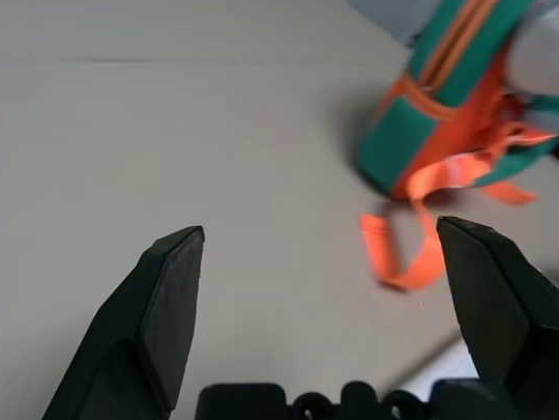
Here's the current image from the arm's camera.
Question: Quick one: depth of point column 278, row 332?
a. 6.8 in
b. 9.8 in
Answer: b

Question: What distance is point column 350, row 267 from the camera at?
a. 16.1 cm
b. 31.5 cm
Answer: b

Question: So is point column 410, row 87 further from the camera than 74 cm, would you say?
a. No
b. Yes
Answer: a

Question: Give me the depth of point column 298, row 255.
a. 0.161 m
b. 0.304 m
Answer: b

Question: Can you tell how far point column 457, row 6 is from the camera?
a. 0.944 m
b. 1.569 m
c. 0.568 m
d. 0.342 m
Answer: d

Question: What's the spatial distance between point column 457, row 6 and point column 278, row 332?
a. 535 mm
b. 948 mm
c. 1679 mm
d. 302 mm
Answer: d

